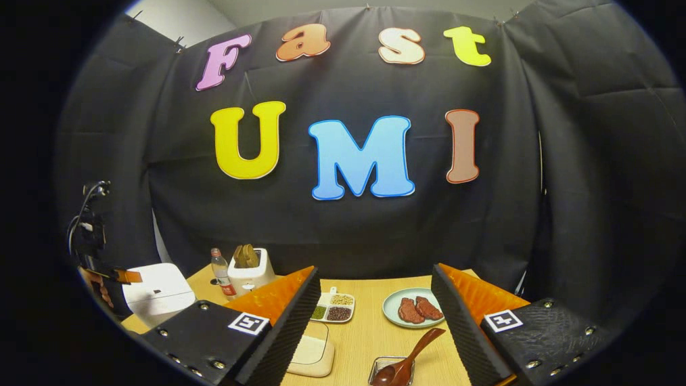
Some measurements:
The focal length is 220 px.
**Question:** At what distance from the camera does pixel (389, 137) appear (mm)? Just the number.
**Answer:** 726

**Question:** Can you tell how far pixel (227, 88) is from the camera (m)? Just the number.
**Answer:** 0.748

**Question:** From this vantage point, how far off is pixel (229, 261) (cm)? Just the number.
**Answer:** 83.6

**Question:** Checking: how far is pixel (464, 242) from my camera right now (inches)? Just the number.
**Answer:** 28.9

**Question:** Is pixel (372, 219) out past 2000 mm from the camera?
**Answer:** No.

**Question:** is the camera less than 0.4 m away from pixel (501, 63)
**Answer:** No.

